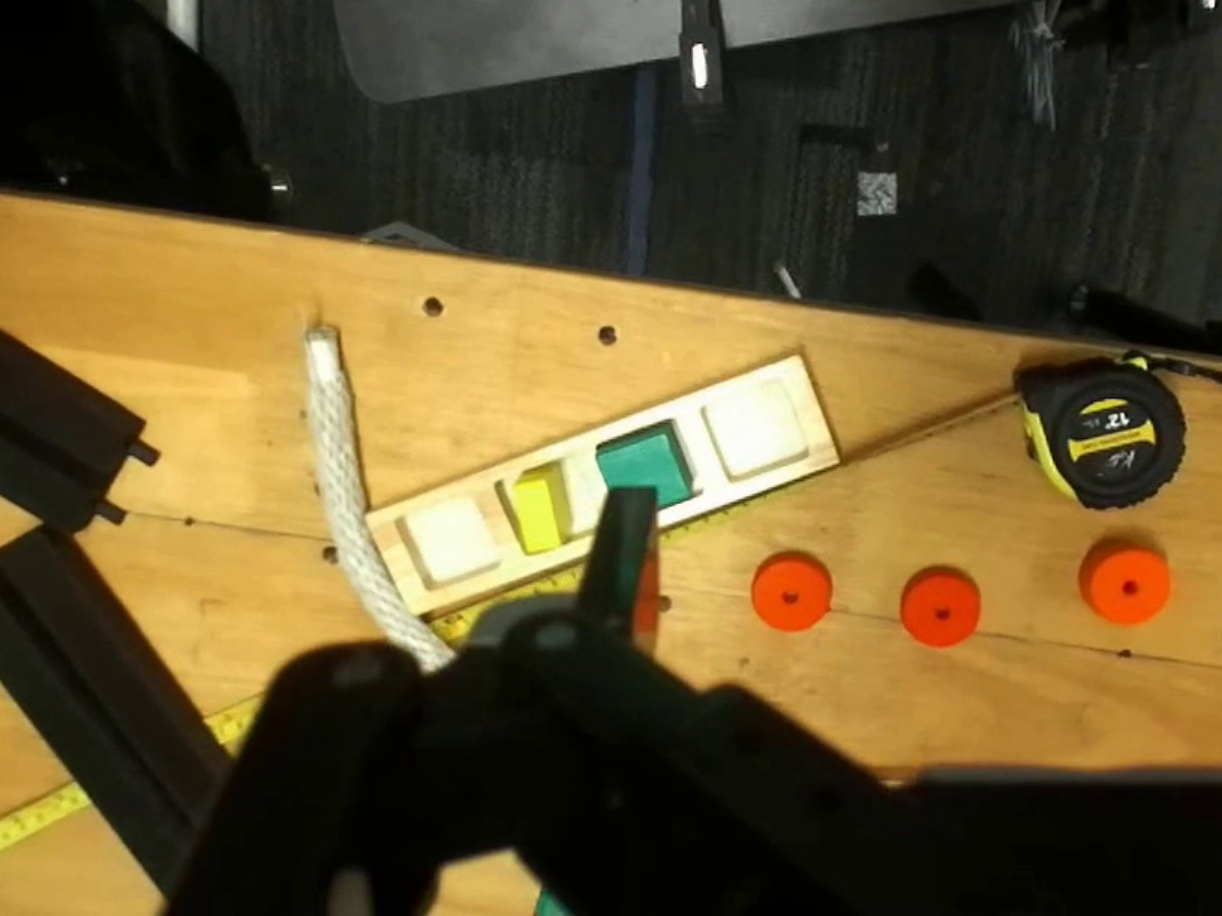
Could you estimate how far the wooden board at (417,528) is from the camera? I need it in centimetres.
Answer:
About 51.0 cm.
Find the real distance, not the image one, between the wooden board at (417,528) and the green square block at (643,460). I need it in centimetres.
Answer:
About 11.5 cm.
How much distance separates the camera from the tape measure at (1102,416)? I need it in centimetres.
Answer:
About 46.0 cm.
